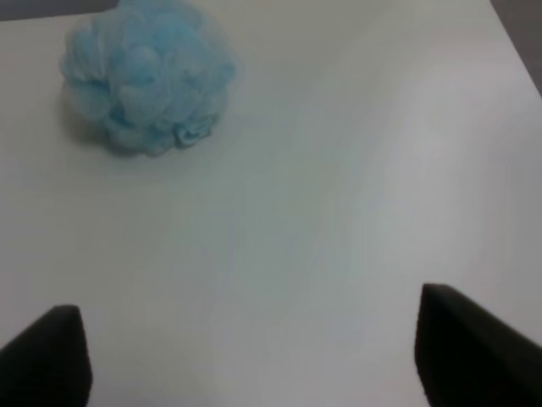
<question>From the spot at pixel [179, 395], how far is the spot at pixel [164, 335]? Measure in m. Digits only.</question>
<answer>0.045</answer>
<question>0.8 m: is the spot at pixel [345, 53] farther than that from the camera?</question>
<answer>No.</answer>
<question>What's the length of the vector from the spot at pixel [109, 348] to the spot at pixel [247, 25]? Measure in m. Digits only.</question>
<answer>0.381</answer>
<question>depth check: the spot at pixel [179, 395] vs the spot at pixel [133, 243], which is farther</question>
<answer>spot at pixel [133, 243]</answer>
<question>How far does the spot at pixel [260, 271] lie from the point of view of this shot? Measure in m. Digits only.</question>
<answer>0.405</answer>
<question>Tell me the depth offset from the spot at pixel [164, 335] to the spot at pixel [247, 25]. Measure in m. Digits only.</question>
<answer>0.204</answer>
